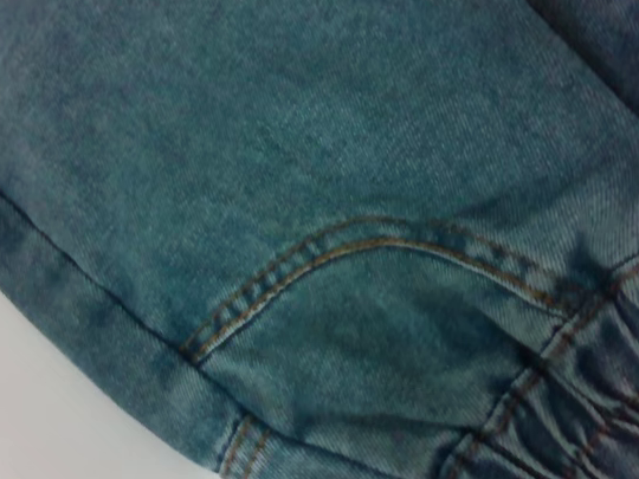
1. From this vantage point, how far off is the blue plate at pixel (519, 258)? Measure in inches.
Blue plate not found
2. Does this frame include the waistband?
Yes
3. If I'm looking through this camera, how far away is pixel (154, 420)? Measure in inches.
About 8.6 inches
